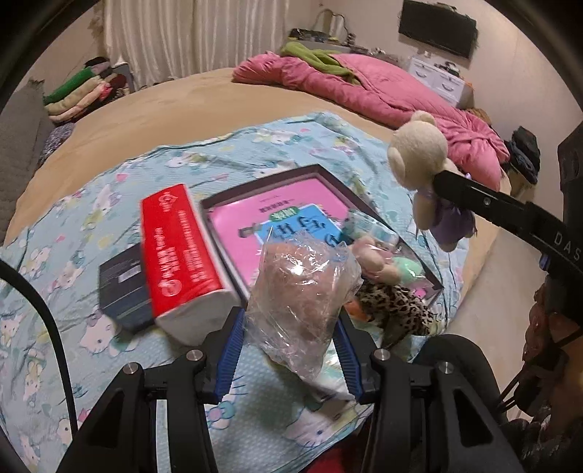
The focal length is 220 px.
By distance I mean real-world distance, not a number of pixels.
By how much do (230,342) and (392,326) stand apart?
19.8 cm

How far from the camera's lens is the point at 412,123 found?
0.358 feet

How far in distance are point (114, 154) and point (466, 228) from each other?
75.9 cm

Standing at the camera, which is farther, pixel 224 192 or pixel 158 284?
pixel 224 192

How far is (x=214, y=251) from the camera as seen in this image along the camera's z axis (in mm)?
210

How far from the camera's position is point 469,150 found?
47.4 cm

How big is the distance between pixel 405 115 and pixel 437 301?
0.620 meters

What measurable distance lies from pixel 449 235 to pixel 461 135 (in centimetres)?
72.9

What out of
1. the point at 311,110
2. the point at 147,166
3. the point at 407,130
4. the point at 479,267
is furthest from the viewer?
the point at 311,110

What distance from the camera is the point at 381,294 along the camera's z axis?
0.676ft

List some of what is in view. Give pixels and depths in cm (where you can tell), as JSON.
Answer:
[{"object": "bear", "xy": [419, 153], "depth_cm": 10.6}, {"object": "patterned blanket", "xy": [55, 262]}, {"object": "clear plastic bag", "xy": [302, 291]}]

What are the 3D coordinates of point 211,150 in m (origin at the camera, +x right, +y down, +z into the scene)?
(-0.182, -0.242, 0.457)

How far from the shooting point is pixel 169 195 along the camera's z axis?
24.4 centimetres

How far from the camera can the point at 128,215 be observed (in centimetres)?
33.4

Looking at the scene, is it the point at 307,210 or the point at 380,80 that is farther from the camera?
the point at 380,80

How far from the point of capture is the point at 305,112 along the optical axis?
619 mm

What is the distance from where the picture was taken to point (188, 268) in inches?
7.30

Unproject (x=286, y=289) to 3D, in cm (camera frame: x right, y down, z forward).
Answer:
(-0.1, 1.6, 10.3)
